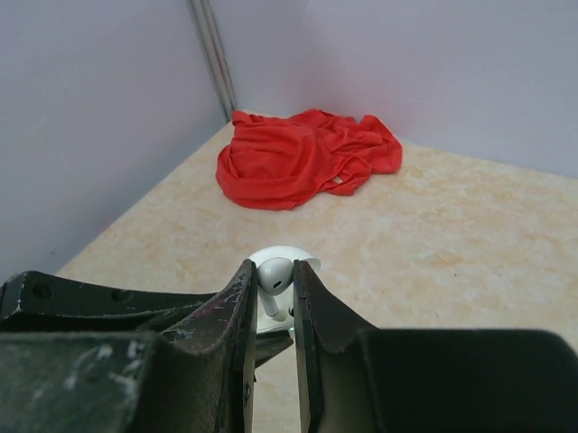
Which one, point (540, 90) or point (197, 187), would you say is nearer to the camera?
point (540, 90)

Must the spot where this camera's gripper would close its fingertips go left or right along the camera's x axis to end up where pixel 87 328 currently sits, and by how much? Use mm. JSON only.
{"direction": "left", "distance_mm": 90}

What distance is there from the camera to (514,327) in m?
0.427

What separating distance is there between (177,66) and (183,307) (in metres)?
0.715

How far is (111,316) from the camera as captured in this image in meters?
0.162

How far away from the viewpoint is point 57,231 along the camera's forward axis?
0.646 m

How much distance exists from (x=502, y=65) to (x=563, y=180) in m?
0.218

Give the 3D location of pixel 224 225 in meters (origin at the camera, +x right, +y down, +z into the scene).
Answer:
(-0.113, 0.012, 0.625)

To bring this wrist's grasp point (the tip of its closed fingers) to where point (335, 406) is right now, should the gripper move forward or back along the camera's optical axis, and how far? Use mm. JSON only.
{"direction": "back", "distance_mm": 93}

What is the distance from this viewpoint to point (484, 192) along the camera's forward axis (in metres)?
0.585

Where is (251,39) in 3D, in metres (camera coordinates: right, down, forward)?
(-0.081, -0.389, 0.759)

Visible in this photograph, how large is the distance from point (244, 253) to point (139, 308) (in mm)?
404

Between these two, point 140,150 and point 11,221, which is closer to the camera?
point 11,221

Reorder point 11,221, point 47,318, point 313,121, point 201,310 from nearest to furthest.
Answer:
1. point 201,310
2. point 47,318
3. point 11,221
4. point 313,121

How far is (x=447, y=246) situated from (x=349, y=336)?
0.504 meters

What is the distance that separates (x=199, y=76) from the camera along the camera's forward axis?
0.812m

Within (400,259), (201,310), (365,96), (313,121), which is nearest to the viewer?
(201,310)

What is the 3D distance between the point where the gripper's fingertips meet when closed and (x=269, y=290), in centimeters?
1.1

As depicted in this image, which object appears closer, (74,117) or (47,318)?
(47,318)

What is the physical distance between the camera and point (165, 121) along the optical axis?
0.774 metres

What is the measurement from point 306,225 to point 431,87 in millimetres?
328

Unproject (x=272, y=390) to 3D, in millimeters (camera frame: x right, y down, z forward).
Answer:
(-20, 205, 423)

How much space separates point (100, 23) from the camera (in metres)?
0.604

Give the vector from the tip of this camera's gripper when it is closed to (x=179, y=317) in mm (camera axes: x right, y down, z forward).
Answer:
(-51, 29, 28)

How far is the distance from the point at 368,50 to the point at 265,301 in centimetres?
60.8

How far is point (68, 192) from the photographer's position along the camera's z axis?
0.643 meters

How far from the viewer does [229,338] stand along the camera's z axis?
0.239 ft
